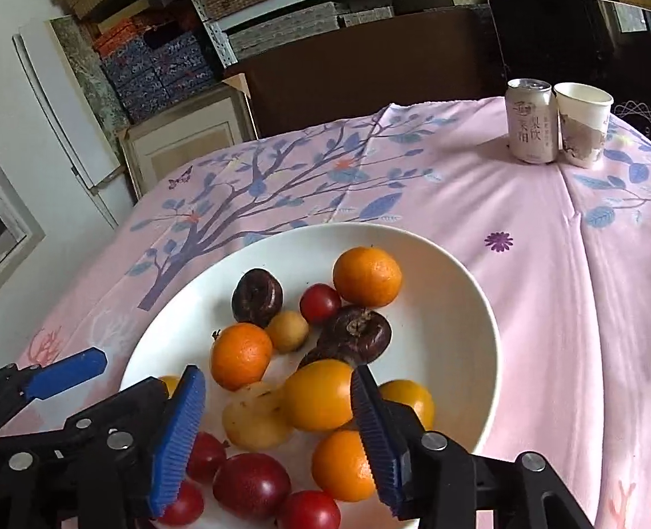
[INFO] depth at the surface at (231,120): 1.17 metres.
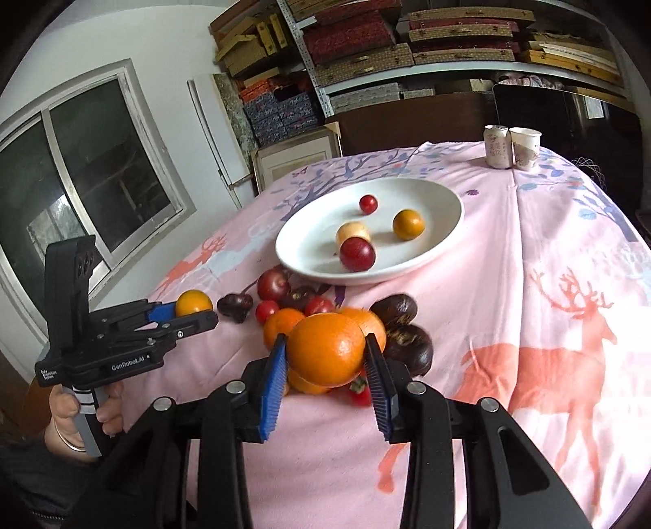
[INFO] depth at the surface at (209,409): 0.06 metres.
